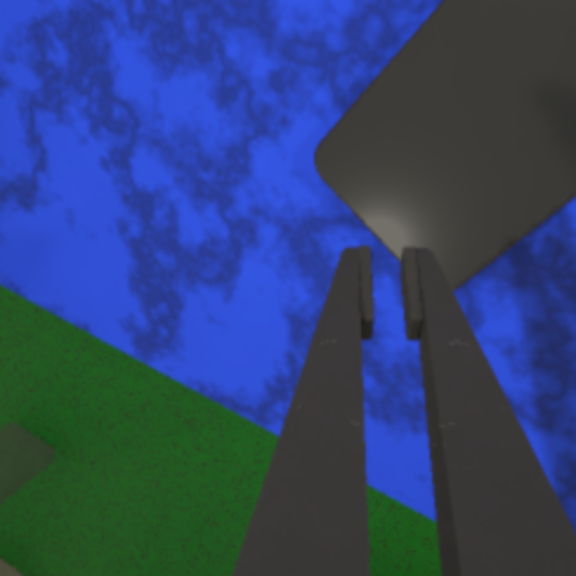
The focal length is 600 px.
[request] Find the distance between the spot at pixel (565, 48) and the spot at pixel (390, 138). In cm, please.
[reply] 6.6 centimetres
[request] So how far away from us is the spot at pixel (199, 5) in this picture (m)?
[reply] 0.238 metres
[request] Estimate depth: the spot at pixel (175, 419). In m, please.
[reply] 1.872 metres
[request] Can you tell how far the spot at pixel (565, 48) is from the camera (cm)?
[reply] 17.2 centimetres
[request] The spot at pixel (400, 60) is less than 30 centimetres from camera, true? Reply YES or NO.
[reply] YES
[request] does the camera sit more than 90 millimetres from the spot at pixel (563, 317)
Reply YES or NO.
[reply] YES
